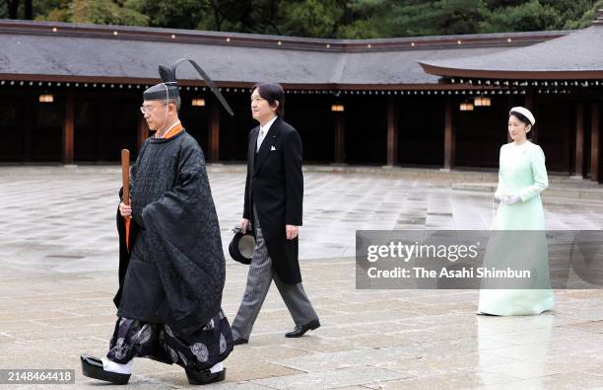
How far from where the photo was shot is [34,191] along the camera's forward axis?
831 inches

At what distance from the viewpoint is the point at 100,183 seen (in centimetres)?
2391

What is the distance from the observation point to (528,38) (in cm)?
2959

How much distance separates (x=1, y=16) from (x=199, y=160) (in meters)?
41.6

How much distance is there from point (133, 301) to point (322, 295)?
3607mm

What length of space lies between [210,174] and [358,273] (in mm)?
17798

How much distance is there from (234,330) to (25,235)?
7.63 metres

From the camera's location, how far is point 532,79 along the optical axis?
22328 mm

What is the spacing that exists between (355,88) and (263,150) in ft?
79.1

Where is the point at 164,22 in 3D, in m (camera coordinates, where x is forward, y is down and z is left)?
(41.53, -7.22, 5.75)

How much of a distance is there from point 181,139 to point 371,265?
5433 mm

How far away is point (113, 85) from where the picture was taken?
28109 millimetres

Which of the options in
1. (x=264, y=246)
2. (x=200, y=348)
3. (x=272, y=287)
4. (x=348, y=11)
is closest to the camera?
(x=200, y=348)

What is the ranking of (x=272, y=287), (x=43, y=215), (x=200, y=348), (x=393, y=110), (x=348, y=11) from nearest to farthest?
(x=200, y=348)
(x=272, y=287)
(x=43, y=215)
(x=393, y=110)
(x=348, y=11)

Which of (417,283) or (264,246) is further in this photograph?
(417,283)

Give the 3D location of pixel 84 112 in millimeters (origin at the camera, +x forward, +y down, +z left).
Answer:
(29188, -2434, 6390)

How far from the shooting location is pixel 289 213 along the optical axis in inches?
260

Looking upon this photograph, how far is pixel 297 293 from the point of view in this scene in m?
6.80

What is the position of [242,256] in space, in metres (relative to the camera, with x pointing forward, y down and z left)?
(6.77, 0.42, 0.40)

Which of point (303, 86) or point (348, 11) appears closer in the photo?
point (303, 86)

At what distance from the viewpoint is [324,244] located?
13.0 m

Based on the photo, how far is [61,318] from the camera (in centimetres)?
748

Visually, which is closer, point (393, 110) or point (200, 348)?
point (200, 348)
